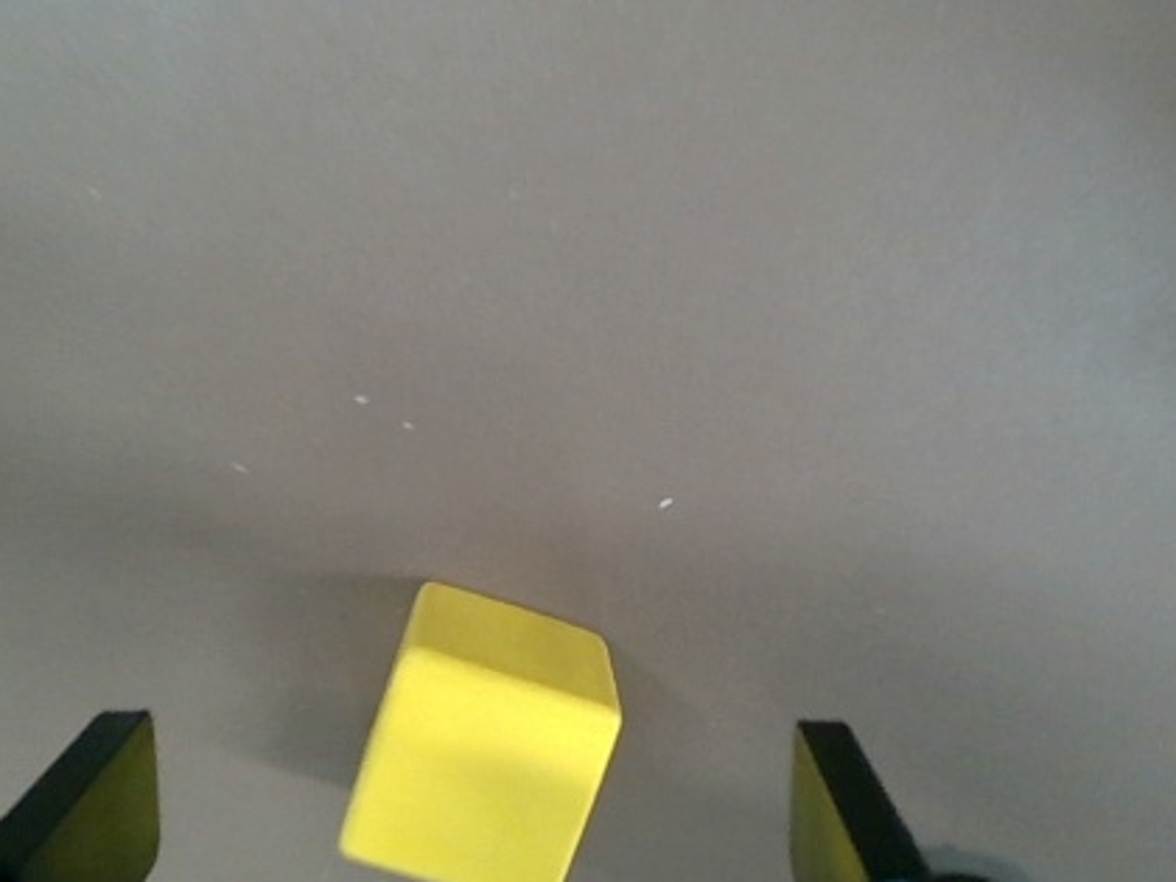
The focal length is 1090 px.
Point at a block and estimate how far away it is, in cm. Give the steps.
Pixel: (485, 746)
Endpoints: (376, 713), (599, 787)
Size in the image = √((599 - 376)² + (787 - 713)²) = 235 px
True size ≈ 5.0 cm
Depth = focal length × true size / size in the image = 1090 × 5.0 / 235 = 23.2 cm
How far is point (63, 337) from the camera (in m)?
0.27
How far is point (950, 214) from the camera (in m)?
0.27
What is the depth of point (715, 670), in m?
0.28
